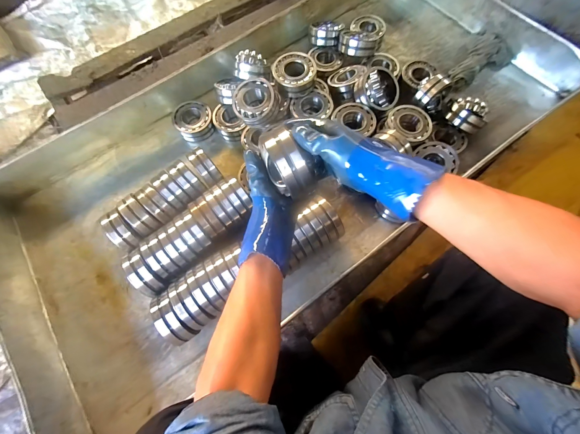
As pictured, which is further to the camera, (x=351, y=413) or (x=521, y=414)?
(x=351, y=413)

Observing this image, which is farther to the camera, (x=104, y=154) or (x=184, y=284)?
(x=104, y=154)

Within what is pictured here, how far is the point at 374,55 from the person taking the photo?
31.37 inches

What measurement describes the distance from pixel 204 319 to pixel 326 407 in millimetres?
320

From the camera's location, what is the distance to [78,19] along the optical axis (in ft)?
3.780

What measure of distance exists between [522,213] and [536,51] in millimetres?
928

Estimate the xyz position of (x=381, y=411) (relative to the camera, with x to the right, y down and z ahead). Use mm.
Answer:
(88, 187, 236)

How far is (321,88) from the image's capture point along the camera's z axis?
754 millimetres

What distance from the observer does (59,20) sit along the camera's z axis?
1.152 m

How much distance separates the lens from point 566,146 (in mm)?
903

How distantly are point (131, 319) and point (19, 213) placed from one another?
44.9cm

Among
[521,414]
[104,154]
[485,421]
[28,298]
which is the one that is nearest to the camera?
[521,414]

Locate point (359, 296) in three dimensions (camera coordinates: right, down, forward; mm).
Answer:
(199, 229, 704)

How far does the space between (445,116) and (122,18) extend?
4.775ft

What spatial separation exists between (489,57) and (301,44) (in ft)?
2.096

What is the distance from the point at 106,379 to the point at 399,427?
0.614 metres

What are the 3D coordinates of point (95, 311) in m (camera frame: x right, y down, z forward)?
(-0.474, 0.232, 0.600)

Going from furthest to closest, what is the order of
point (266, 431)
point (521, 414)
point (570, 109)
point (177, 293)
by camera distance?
1. point (570, 109)
2. point (177, 293)
3. point (266, 431)
4. point (521, 414)

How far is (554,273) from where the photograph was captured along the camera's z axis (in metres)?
0.237

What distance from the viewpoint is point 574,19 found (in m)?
0.720

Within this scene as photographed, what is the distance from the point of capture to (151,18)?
1132 mm

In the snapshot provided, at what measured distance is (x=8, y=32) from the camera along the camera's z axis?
1111 millimetres

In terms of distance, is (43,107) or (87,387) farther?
(43,107)
